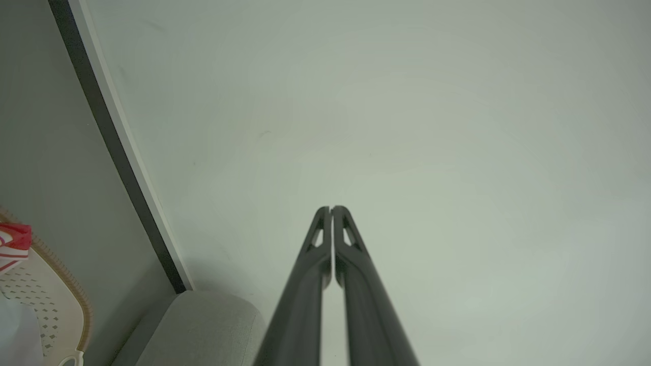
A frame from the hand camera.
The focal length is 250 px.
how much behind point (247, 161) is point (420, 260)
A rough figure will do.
by 6 inches
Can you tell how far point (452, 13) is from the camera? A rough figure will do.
About 17 inches from the camera.
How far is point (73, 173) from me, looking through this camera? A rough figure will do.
19 inches from the camera.
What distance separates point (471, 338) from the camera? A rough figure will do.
37 inches.
